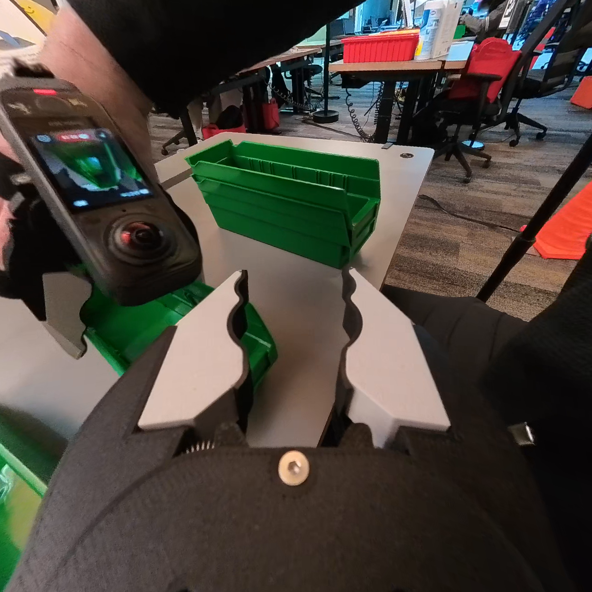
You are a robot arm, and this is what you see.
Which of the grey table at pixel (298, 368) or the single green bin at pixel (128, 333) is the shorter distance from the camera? the grey table
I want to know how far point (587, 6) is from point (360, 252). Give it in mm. 2579 millimetres
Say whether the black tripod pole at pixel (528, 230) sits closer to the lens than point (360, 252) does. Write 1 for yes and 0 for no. 0
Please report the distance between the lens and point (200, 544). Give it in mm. 40 millimetres
